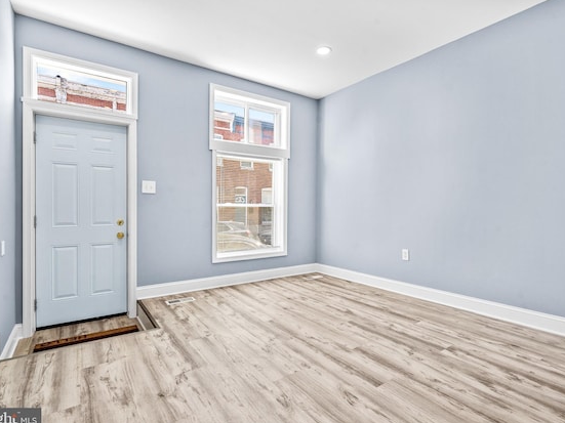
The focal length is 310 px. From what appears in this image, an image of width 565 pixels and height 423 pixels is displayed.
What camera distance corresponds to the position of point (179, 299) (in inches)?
150

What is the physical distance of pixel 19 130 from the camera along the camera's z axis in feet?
10.1

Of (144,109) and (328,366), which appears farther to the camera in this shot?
(144,109)

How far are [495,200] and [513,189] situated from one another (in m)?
0.18

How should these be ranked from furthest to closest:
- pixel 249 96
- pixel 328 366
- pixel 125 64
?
pixel 249 96, pixel 125 64, pixel 328 366

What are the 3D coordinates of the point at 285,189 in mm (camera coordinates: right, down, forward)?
(59, -349, 5068)

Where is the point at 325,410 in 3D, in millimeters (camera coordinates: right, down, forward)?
(242, 1104, 1716)

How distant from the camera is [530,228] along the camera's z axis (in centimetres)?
282

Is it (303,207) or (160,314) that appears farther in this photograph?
(303,207)

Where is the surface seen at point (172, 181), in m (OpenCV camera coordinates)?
(-1.38, -0.38, 4.03)

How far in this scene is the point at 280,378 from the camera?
205cm

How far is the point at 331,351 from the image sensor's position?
241 cm

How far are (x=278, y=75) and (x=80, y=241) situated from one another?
10.5 feet

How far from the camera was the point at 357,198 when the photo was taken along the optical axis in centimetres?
465

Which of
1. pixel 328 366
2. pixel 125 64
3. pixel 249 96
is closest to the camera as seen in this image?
pixel 328 366

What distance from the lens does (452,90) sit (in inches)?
136

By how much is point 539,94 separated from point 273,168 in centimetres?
348

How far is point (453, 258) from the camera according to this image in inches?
135

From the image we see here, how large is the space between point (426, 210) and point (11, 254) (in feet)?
13.9

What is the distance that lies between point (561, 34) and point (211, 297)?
4419mm

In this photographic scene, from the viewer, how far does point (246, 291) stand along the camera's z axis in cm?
417

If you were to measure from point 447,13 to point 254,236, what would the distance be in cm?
367

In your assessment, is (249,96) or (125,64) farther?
(249,96)
